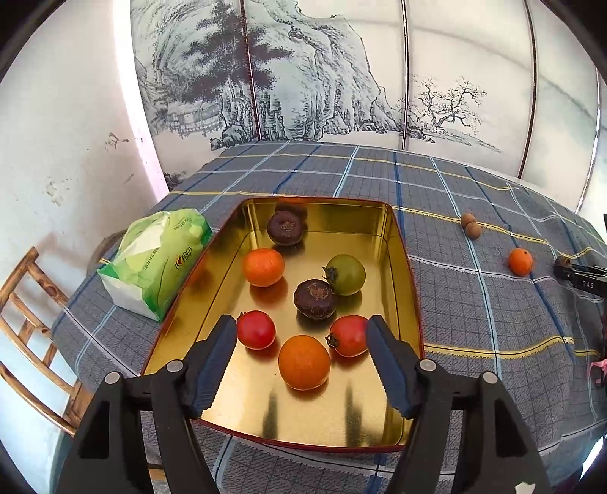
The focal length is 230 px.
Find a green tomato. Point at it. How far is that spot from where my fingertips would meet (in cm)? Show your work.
Where the fingertips would meet: at (301, 318), depth ≈ 13.1 cm
Green tomato: at (346, 274), depth ≈ 19.5 cm
Forward = object depth - fingertip depth = 19.5 - 13.1 = 6.4 cm
Right of the fingertips ≈ 3.8 cm
Down from the fingertips ≈ -2.0 cm
Straight-line distance = √(forward² + right² + down²) = √(6.4² + 3.8² + (-2.0)²) = 7.7 cm
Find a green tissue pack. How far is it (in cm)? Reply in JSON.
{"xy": [156, 258], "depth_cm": 19.1}
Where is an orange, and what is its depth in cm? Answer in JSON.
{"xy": [304, 362], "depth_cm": 13.9}
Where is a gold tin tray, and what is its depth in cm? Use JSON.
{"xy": [395, 243], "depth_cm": 21.5}
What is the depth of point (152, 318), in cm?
20.0
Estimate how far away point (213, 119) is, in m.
0.68
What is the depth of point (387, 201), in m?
0.34
